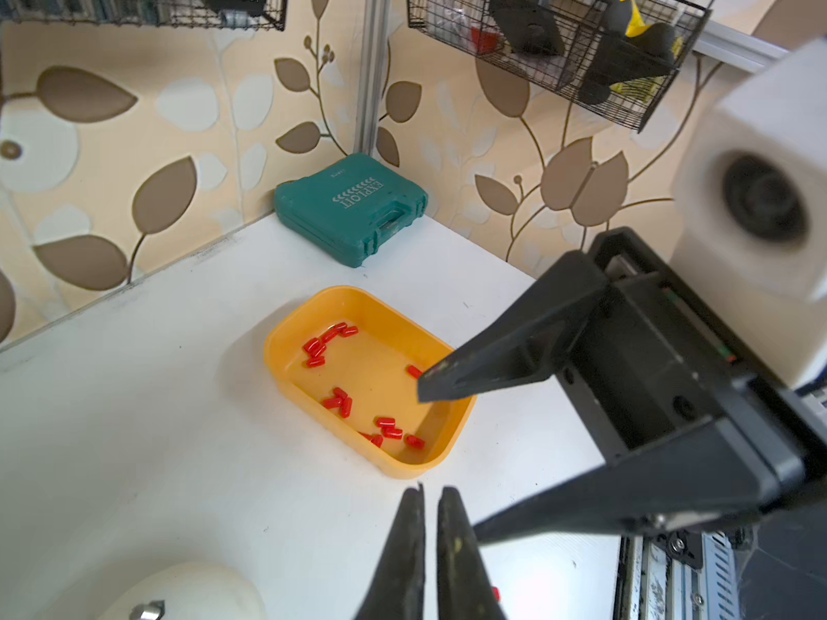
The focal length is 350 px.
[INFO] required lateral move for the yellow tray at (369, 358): left
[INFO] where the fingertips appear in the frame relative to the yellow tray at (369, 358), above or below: below
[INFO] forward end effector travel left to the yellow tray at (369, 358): 34.2cm
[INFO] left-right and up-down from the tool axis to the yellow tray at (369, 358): left: 8.8cm, down: 18.9cm
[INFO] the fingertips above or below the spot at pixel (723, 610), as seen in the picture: above
